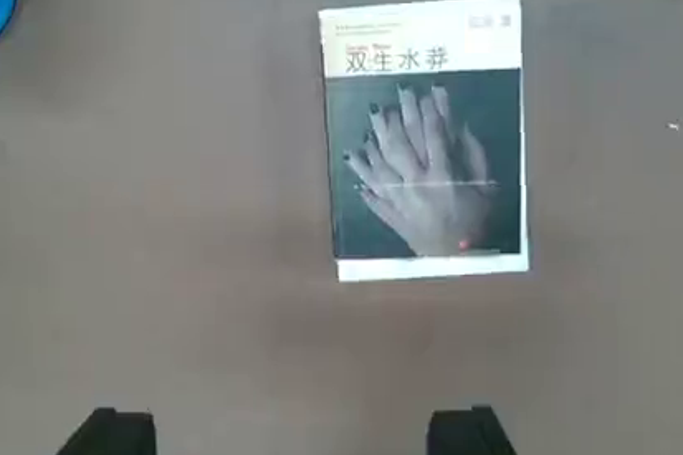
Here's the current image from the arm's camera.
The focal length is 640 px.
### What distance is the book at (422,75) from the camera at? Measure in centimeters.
Approximately 54.5 centimeters.

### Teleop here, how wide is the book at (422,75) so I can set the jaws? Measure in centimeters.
It measures about 16.8 centimeters.

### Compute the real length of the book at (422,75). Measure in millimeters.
I'd say 236 millimeters.

